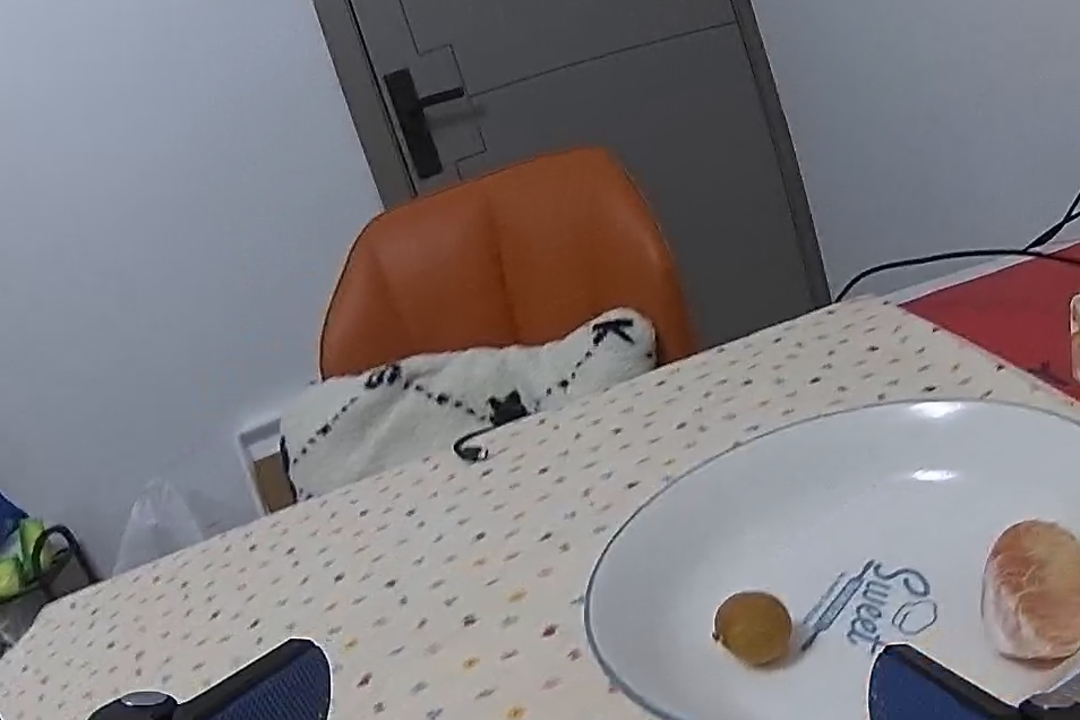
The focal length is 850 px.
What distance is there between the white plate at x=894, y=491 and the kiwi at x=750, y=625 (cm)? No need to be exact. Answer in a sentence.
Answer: The white plate at x=894, y=491 and the kiwi at x=750, y=625 are 11cm apart.
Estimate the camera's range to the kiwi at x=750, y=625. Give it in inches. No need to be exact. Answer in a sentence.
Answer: In this image, the depth of the kiwi at x=750, y=625 is roughly 11in.
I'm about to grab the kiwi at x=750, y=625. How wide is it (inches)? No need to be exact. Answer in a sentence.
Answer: The estimated width of the kiwi at x=750, y=625 is 1in.
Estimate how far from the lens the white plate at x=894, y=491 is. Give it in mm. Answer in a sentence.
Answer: From the viewpoint of this photo, the white plate at x=894, y=491 is 348mm away.
